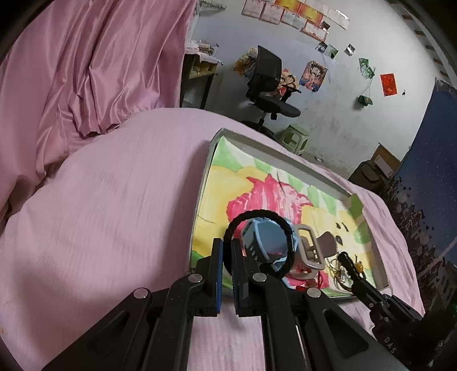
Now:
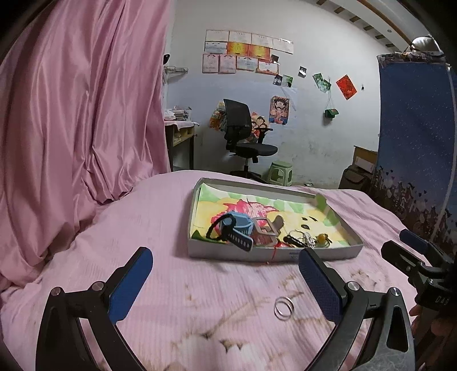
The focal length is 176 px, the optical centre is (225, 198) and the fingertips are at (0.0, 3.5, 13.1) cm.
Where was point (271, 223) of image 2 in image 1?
[316, 240]
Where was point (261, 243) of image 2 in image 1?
[297, 270]
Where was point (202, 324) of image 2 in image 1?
out of view
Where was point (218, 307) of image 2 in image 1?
out of view
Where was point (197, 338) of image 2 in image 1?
out of view
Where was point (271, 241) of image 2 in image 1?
[310, 272]
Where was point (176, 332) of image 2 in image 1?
out of view
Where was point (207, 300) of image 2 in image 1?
out of view
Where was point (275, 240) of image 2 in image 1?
[316, 271]
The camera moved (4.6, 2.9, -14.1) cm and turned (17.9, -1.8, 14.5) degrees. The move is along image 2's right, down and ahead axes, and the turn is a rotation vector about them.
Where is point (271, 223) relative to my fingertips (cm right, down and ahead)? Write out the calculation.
In image 1: (316, 240)
Lens distortion: too large to triangulate
Depth ≈ 29.9 cm
Right of the camera = (x - centre x) × depth / focal length = (271 - 225) × 29.9 / 176 = 7.8 cm
Down from the camera = (y - centre y) × depth / focal length = (223 - 198) × 29.9 / 176 = 4.2 cm
Offset = (right, down, depth) - fingertips = (7.8, 4.2, 29.9) - (0.0, 3.5, 13.1) = (7.8, 0.7, 16.8) cm
Is that point where the fingertips would close? no
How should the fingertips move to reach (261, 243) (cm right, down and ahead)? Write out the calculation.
In image 1: (297, 270)
Lens distortion: too large to triangulate
Depth ≈ 26.8 cm
Right of the camera ≈ 5.7 cm
Down from the camera ≈ 6.9 cm
Offset = (right, down, depth) - fingertips = (5.7, 6.9, 26.8) - (0.0, 3.5, 13.1) = (5.7, 3.4, 13.7) cm
Is that point where the fingertips would close? no
